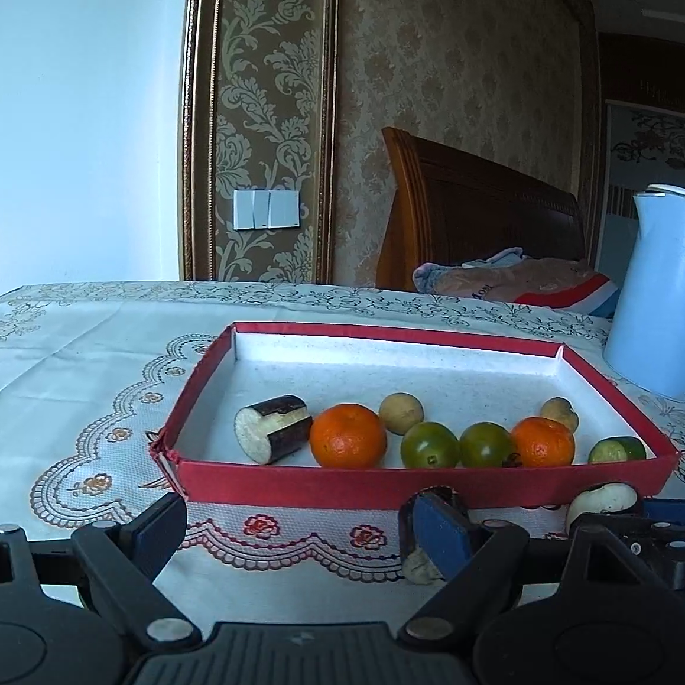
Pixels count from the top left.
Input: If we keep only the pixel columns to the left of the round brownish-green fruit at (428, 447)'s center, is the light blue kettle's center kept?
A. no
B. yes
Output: A
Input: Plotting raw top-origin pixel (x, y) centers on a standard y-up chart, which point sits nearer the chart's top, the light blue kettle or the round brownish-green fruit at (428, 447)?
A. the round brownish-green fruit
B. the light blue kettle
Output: A
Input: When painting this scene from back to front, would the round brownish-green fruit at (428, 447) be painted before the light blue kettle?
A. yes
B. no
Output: B
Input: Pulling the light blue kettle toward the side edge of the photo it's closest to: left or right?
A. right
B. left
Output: A
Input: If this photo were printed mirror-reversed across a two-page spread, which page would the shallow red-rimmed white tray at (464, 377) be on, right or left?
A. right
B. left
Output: B
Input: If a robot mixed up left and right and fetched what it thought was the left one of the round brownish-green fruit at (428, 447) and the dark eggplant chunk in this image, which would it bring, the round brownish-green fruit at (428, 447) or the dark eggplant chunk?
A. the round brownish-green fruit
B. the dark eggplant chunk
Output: A
